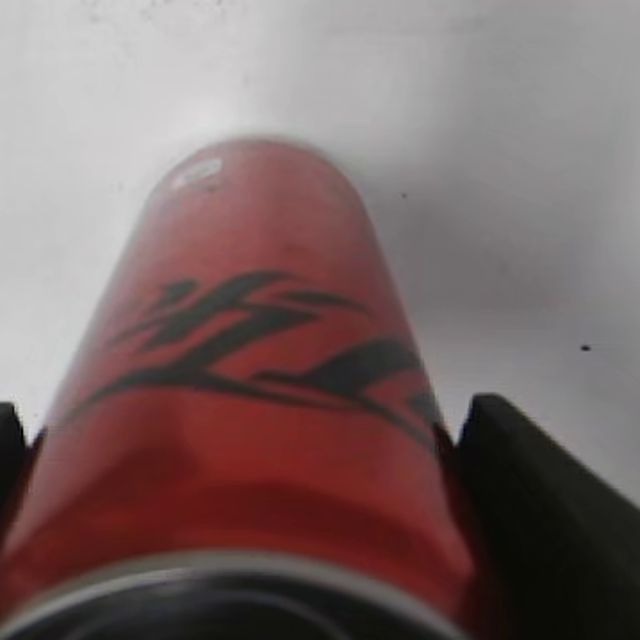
Give the distance from the end effector fingertips to the can. Use cm. Roughly is fine. Return JSON.

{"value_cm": 6}

